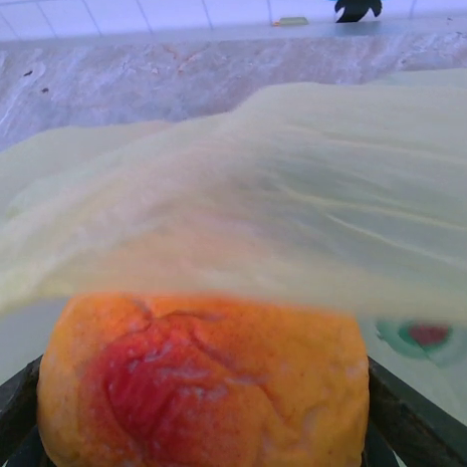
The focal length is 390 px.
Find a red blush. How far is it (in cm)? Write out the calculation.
Position in the image: (201, 382)
Endpoints: (114, 419), (212, 370)
Size in the image = sqrt((212 - 114)^2 + (419 - 370)^2) = 110 px
Actual size: about 1.8 cm
Distance = focal length * actual size / size in the image = 390 * 1.8 / 110 = 6.4 cm
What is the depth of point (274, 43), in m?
0.372
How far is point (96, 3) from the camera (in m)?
0.461
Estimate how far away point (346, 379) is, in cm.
7.2
